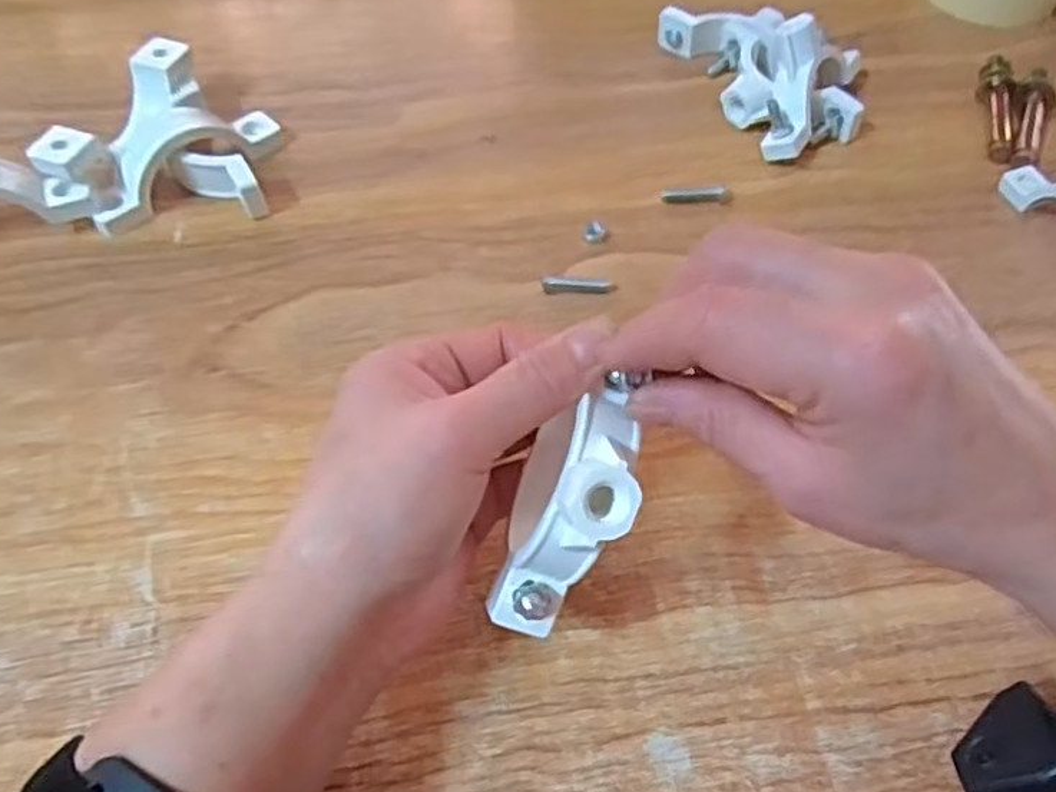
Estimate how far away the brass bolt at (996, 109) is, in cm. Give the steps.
Edges: (998, 54), (993, 162)
Real span ≈ 5.4 cm
Span in the image = √((998 - 993)² + (162 - 54)²) = 108 px
Focal length ≈ 850 px
Distance from the camera = focal length × real span / span in the image = 850 × 5.4 / 108 = 42.5 cm
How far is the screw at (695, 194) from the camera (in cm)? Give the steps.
Edges: (659, 197), (730, 194)
Real span ≈ 3.2 cm
Span in the image = √((730 - 659)² + (197 - 194)²) = 71 px
Distance from the camera = focal length × real span / span in the image = 850 × 3.2 / 71 = 38.3 cm
